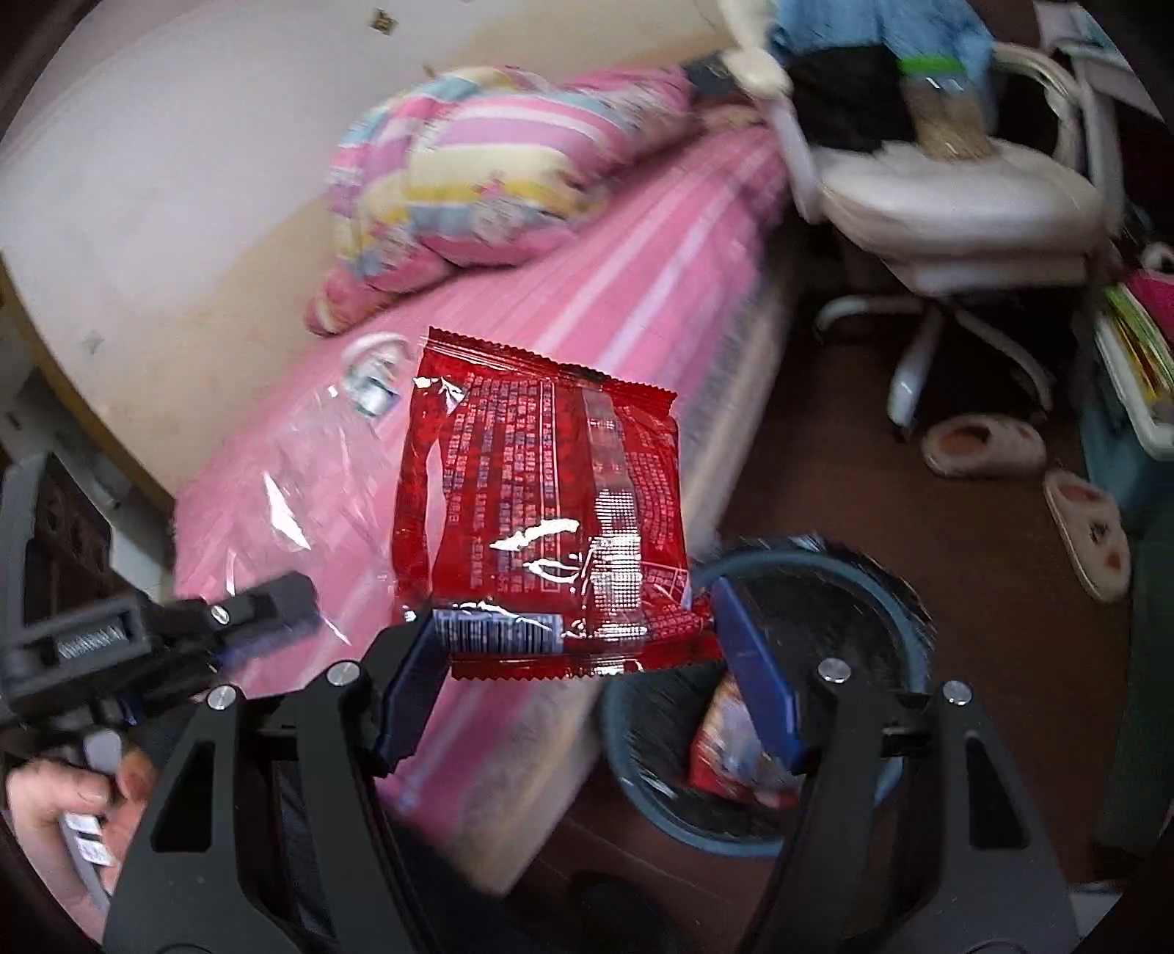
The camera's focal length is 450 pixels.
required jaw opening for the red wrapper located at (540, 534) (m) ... 0.078
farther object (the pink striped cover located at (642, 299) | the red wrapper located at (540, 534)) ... pink striped cover
